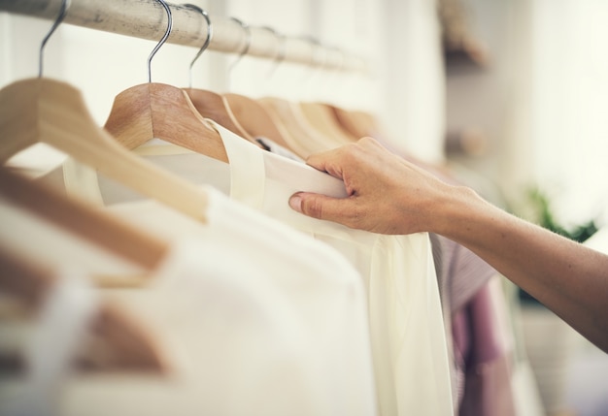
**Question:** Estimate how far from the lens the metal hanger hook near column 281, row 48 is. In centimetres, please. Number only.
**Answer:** 139.0

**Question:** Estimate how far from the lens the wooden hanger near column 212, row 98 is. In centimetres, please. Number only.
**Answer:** 113.9

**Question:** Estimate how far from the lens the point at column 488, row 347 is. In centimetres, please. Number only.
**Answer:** 146.0

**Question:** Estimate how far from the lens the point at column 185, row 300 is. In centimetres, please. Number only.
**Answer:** 81.1

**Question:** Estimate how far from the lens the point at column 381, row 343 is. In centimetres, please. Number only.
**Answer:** 109.1

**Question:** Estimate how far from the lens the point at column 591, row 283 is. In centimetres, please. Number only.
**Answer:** 106.4

